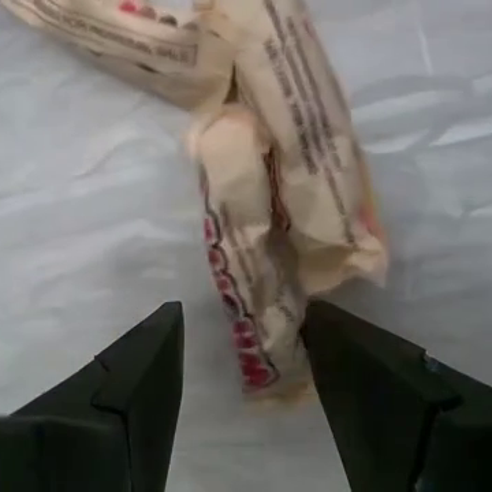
Please report the left/right offset of the tan candy at (274, 260) from the gripper. I need it in cm.
-> right by 0.7 centimeters
Am I supposed to move up or down in my camera frame to point at the tan candy at (274, 260)?
A) up
B) down
-> A
